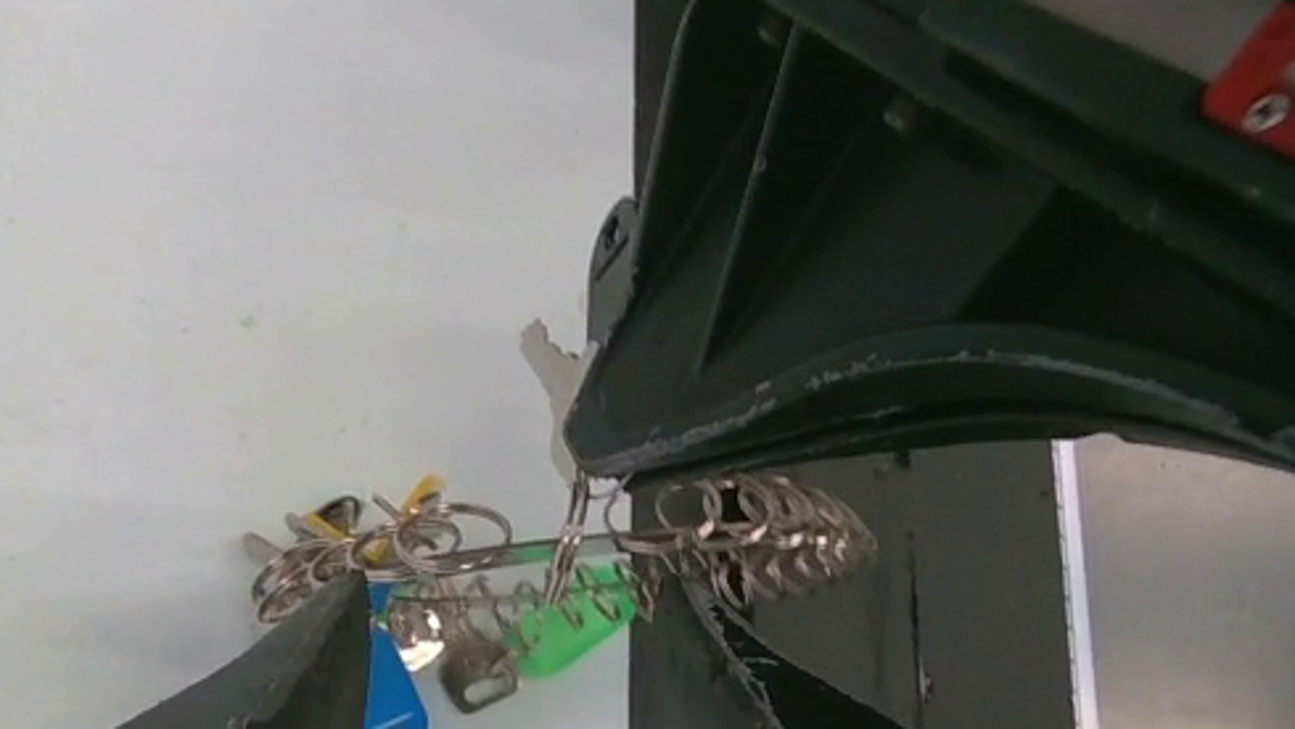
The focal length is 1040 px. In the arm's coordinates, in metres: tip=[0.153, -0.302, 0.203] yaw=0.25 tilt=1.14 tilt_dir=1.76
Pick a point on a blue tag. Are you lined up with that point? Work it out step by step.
Blue tag: pixel (395, 693)
Spot straight below the gripper: (438, 678)
Error right in the picture ≈ -0.014 m
Error up in the picture ≈ -0.005 m
Picture right, in the arm's axes = (cos(yaw), sin(yaw)) = (cos(0.25), sin(0.25)) = (0.969, 0.247)
Picture up, in the arm's axes = (-sin(yaw), cos(yaw)) = (-0.247, 0.969)
Move = error right * picture right + error up * picture up = -0.014 * (0.969, 0.247) + (-0.005) * (-0.247, 0.969) = (-0.012, -0.008) m
Goal = tip + move = (0.153, -0.302) + (-0.012, -0.008) = (0.141, -0.310) m
Length of the move = sqrt((-0.012)^2 + (-0.008)^2) = 0.014 m
Lined up (within 0.02 m)? 0.014 < 0.02, so yes
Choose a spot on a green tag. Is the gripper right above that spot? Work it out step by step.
Green tag: pixel (566, 619)
Spot straight below the gripper: (438, 678)
Error right in the picture ≈ 0.042 m
Error up in the picture ≈ 0.019 m
Picture right, in the arm's axes = (cos(yaw), sin(yaw)) = (cos(0.25), sin(0.25)) = (0.969, 0.247)
Picture up, in the arm's axes = (-sin(yaw), cos(yaw)) = (-0.247, 0.969)
Move = error right * picture right + error up * picture up = 0.042 * (0.969, 0.247) + 0.019 * (-0.247, 0.969) = (0.036, 0.029) m
Goal = tip + move = (0.153, -0.302) + (0.036, 0.029) = (0.189, -0.273) m
Length of the move = sqrt(0.036^2 + 0.029^2) = 0.046 m
Lined up (within 0.02 m)? 0.046 >= 0.02, so no
